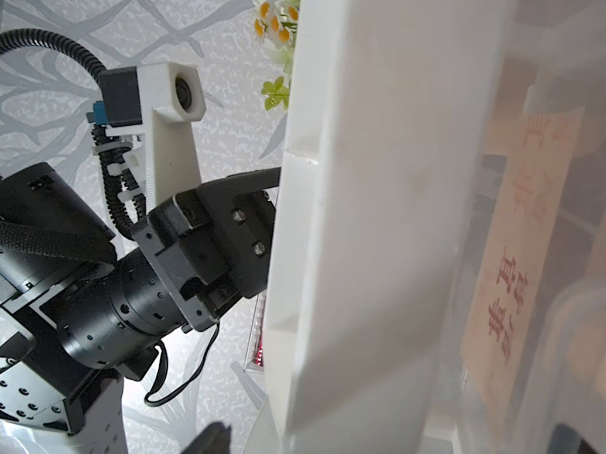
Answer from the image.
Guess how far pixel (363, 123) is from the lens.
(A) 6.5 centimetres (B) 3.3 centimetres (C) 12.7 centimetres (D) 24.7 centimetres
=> (A)
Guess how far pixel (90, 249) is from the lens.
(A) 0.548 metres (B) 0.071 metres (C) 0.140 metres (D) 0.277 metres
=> (D)
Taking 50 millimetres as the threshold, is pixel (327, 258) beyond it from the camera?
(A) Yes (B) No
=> (A)
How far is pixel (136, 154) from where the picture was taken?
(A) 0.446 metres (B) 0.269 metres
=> (B)
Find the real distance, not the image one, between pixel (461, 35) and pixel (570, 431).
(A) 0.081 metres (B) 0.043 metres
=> (A)
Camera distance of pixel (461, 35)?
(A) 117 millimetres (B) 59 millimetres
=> (B)
